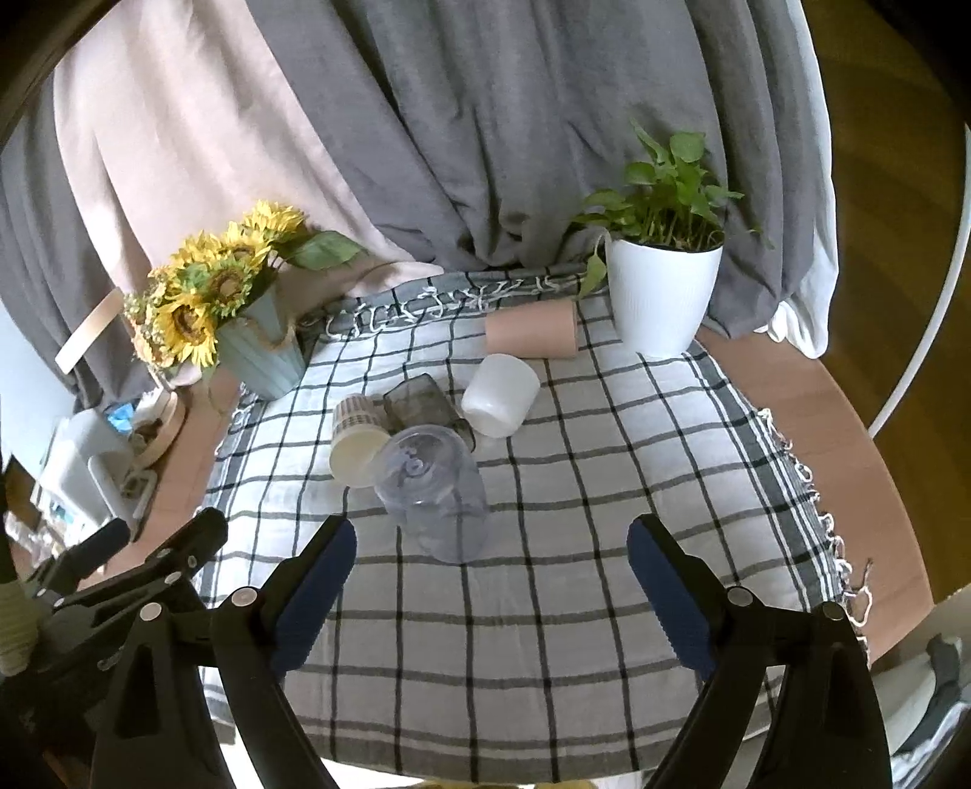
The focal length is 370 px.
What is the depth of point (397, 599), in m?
0.288
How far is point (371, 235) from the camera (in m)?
0.542
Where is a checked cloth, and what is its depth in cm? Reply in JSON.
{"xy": [524, 664], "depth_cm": 23.7}
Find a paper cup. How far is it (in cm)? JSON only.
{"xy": [358, 436], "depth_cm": 33.7}
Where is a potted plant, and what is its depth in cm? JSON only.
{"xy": [666, 237], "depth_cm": 35.7}
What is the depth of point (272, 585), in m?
0.073
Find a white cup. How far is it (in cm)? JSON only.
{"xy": [497, 401], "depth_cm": 35.2}
